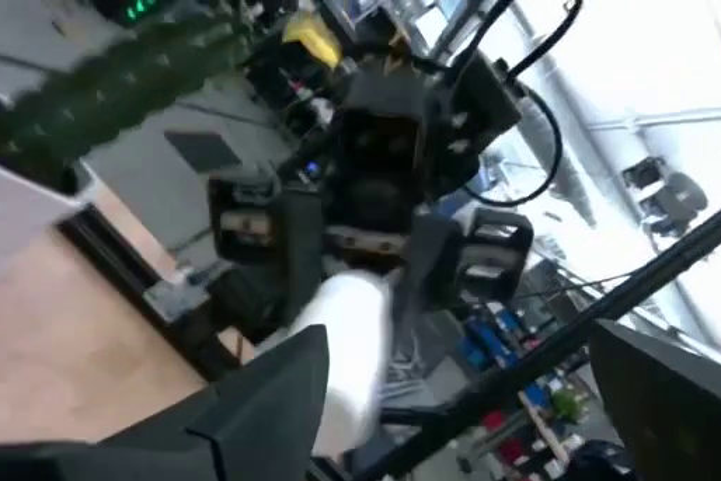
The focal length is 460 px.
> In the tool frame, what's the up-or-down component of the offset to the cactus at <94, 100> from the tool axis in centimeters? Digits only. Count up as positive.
5.0
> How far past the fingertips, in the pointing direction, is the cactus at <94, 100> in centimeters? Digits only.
30.7
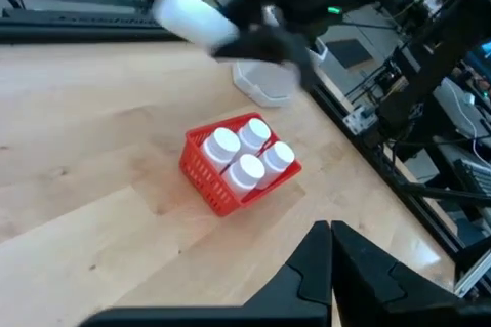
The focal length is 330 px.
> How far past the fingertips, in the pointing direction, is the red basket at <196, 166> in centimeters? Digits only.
28.2
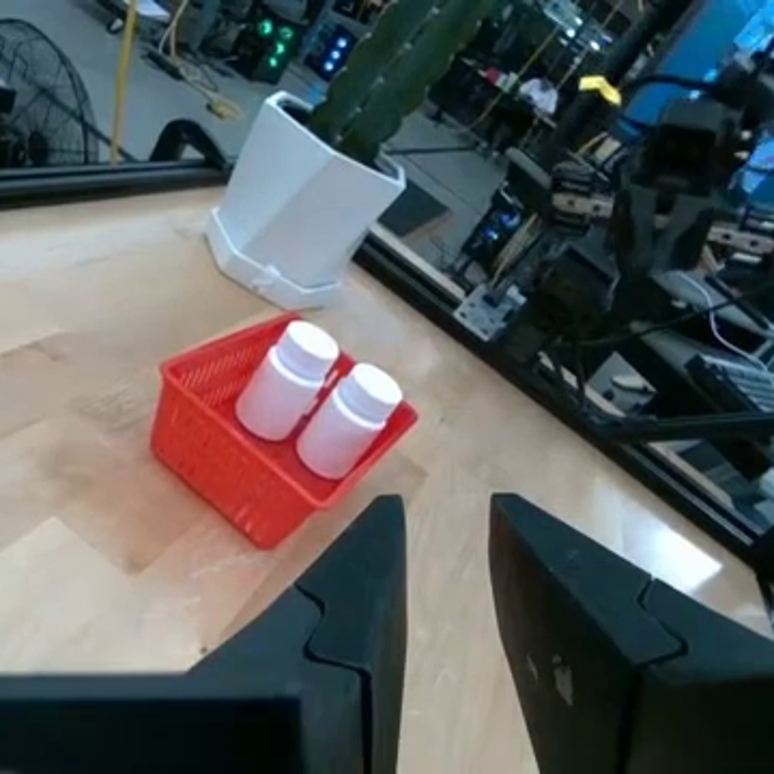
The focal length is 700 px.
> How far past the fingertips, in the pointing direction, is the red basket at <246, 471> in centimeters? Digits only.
22.0
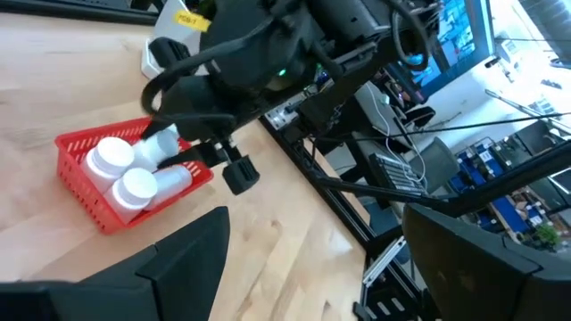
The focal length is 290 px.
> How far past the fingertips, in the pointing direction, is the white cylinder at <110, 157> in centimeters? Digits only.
17.5
